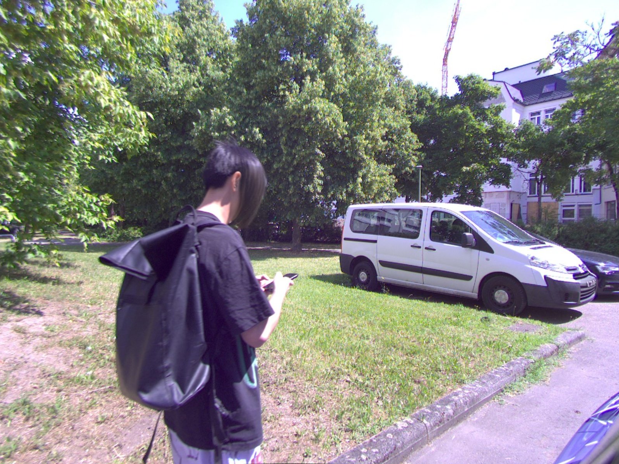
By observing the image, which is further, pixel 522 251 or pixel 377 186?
pixel 377 186

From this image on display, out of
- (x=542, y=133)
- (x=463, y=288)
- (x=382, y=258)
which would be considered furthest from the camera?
(x=542, y=133)

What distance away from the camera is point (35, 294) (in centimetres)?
395

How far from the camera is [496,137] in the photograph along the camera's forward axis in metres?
22.2

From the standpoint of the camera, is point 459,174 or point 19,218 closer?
point 19,218

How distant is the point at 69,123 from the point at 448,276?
21.3 ft

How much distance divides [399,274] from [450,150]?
18243mm

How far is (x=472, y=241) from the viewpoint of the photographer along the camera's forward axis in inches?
265

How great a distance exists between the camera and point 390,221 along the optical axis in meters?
10.3

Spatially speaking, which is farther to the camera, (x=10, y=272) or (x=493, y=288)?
(x=493, y=288)

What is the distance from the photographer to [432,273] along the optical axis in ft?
24.3

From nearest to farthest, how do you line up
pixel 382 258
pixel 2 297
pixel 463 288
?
pixel 2 297, pixel 463 288, pixel 382 258

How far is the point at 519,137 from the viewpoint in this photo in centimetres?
2050

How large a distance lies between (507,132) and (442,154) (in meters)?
4.03

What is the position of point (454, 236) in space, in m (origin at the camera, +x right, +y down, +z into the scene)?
(2.97, 0.08, 7.99)

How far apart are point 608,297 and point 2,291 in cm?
1008

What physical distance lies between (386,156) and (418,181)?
144 inches

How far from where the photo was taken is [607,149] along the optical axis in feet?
64.3

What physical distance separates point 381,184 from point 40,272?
12778 mm

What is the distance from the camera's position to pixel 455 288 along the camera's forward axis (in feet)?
23.3

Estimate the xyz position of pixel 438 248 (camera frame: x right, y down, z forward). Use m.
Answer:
(2.41, 0.29, 7.30)

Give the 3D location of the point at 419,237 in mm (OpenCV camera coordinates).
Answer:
(2172, 112, 7648)

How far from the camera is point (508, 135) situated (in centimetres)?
2176
